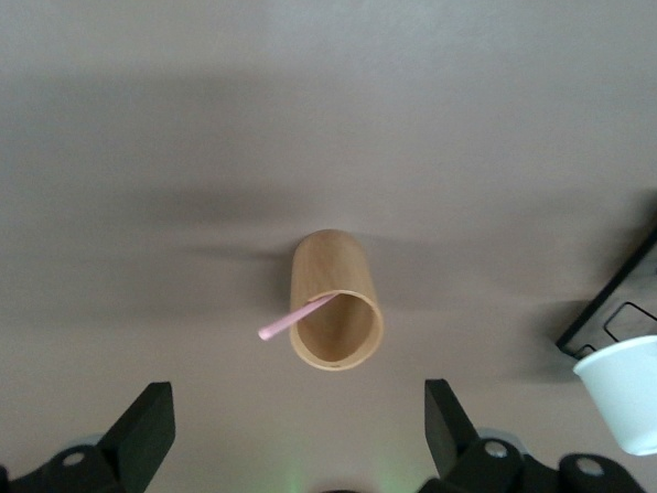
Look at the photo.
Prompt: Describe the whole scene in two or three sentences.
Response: A light wooden cup lies on a plain greyish-beige surface, with a thin pink stick poking out of its open end. At the right edge are a white cup and part of a black wire rack or frame. Two black gripper fingers reach in from the bottom of the view.

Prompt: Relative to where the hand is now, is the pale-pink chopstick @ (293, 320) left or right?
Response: left

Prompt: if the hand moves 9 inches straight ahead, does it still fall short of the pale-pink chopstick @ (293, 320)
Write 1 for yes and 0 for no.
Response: 0

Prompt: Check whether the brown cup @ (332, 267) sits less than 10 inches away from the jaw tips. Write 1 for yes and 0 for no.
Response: 1

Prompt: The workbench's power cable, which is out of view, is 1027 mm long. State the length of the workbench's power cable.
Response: 1027 mm

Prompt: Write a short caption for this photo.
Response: Wooden cup with a pink stick

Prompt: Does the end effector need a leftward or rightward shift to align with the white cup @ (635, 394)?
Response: right

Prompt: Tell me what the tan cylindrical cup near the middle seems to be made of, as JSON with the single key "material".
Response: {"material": "wood"}

